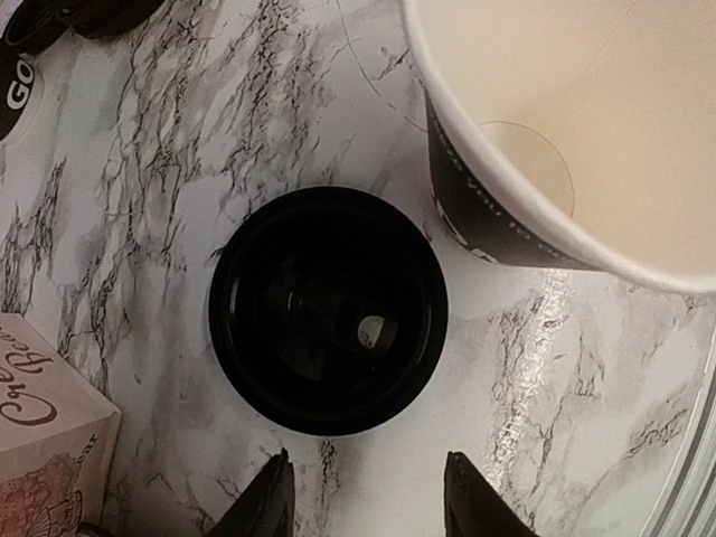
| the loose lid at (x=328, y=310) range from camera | 14.6 cm |
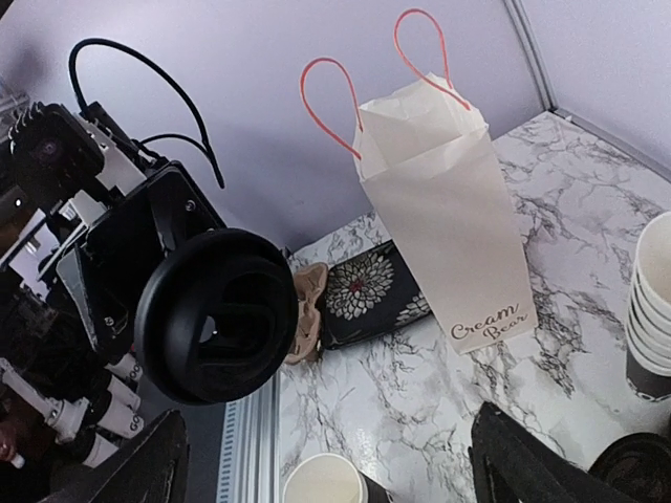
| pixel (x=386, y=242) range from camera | 63.6 cm |
